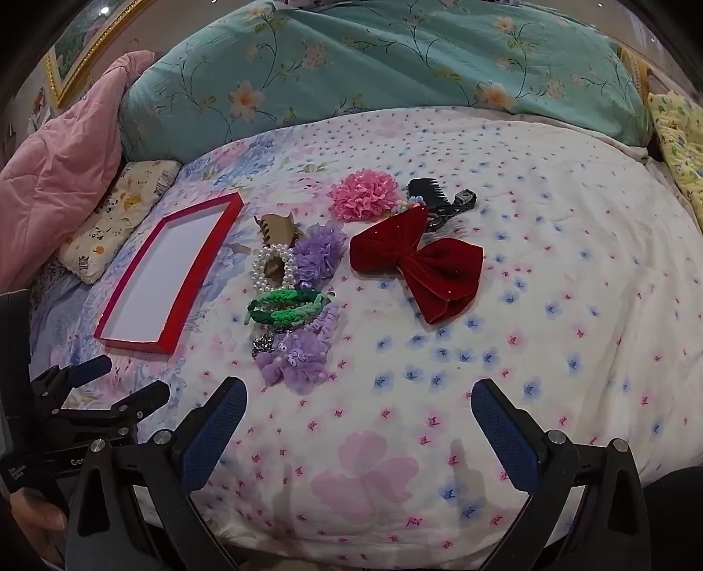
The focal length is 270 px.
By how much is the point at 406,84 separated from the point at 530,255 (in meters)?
0.484

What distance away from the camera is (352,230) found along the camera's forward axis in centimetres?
31.3

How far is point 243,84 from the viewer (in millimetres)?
437

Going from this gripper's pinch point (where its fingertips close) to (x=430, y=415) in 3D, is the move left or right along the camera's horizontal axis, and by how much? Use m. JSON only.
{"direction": "right", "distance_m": 0.046}

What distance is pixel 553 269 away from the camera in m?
0.195

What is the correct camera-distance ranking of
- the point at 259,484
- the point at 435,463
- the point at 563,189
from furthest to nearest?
the point at 563,189, the point at 259,484, the point at 435,463

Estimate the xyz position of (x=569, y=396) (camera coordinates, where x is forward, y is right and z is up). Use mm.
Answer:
(130, 141, -63)

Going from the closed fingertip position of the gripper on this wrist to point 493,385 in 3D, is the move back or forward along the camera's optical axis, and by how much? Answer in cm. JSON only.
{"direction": "back", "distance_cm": 3.2}

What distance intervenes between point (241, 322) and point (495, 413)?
261mm

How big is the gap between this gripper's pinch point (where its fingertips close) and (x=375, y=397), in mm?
58

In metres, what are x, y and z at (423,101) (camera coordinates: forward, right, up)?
(0.464, 0.146, 0.440)

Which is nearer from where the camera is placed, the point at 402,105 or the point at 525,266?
the point at 525,266

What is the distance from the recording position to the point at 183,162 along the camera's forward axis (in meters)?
0.617

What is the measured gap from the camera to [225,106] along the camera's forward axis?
48.1 cm

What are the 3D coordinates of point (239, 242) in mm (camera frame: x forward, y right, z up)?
(364, -172, 87)

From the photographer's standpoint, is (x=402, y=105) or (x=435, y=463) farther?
(x=402, y=105)

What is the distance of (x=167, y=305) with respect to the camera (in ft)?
1.033

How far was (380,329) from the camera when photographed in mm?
215

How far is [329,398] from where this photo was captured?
0.189 metres

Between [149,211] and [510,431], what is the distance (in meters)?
0.864

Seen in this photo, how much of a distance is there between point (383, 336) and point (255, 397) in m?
0.125

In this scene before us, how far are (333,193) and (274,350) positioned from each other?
0.222m

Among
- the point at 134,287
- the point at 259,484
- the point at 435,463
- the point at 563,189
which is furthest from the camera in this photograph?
the point at 134,287

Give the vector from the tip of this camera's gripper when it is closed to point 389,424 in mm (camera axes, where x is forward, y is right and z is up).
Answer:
(33, 20, -43)

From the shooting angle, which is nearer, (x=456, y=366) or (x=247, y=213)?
(x=456, y=366)

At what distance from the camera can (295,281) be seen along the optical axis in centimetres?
27.4

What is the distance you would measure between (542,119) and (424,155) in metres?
0.357
